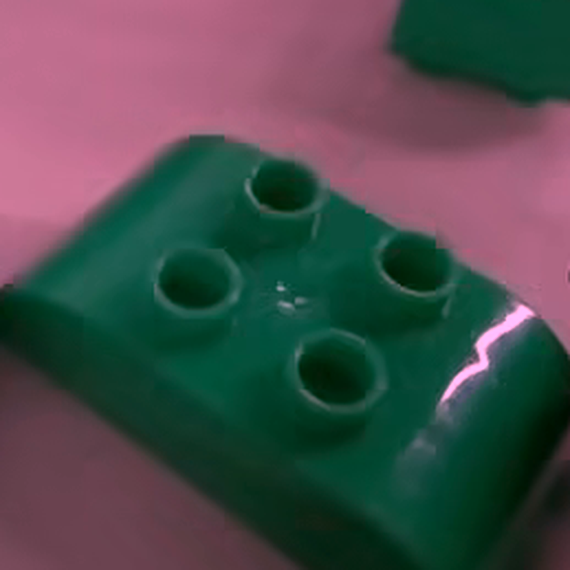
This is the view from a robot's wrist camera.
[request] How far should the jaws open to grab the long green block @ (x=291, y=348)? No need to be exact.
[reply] It measures about 4 cm.
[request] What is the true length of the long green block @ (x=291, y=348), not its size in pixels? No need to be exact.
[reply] 6 cm.
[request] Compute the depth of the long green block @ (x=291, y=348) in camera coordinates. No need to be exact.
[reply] Close to 9 cm.
